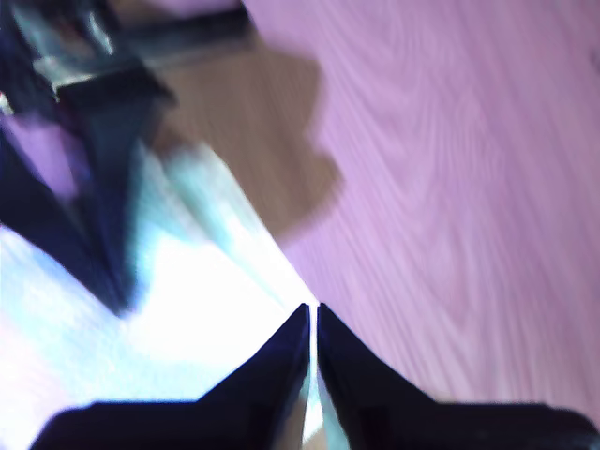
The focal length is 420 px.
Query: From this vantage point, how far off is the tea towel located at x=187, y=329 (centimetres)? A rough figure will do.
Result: I'd say 19 cm.
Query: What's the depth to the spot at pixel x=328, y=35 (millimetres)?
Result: I'd estimate 243 mm.
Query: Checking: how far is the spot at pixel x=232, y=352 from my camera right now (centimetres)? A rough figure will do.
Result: About 19 cm.
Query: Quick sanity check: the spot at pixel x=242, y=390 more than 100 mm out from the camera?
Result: No.
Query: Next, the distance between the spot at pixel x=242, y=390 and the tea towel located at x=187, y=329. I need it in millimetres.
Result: About 116 mm, straight-line.
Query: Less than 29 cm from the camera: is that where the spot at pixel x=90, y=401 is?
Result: Yes.
